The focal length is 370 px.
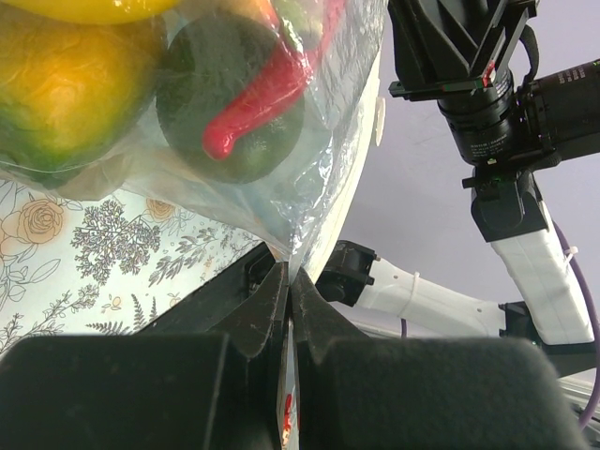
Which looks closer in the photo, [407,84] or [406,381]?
[406,381]

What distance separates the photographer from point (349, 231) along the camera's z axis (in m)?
0.839

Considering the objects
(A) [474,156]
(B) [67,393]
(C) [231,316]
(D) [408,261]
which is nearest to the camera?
(B) [67,393]

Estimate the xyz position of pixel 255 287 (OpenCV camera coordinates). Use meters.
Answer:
(-0.051, 0.081, 0.505)

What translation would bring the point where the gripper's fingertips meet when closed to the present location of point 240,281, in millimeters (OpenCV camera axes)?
(-67, 51, 332)

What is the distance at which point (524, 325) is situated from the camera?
46.6cm

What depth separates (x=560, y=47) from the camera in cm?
60.6

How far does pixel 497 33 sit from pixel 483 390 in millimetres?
293

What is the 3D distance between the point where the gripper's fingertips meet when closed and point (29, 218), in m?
0.156

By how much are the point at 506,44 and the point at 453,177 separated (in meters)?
0.499

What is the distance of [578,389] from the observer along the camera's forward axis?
0.716 meters

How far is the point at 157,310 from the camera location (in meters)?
0.324

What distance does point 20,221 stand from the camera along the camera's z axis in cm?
19.7

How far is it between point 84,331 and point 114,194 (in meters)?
0.097

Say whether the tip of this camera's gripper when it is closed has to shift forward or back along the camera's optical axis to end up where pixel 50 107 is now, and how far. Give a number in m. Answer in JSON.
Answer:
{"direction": "back", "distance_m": 0.053}

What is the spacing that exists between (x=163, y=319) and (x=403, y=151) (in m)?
0.584

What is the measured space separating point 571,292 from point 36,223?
0.495 metres

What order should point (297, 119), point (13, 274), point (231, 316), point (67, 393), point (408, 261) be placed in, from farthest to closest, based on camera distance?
point (408, 261), point (13, 274), point (297, 119), point (231, 316), point (67, 393)

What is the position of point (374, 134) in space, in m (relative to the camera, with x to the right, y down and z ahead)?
(0.137, -0.157, 0.615)

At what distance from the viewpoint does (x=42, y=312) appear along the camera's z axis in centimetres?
21.9

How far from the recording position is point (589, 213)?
0.655m

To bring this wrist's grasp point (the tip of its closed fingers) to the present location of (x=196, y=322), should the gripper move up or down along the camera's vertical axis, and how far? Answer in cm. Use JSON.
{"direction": "down", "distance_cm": 8.3}

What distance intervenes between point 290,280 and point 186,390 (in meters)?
0.092

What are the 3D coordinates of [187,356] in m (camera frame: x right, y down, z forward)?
(-0.009, 0.011, 0.032)

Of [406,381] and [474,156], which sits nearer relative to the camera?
[406,381]

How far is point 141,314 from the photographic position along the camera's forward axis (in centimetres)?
30.4

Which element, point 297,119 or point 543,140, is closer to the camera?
point 297,119
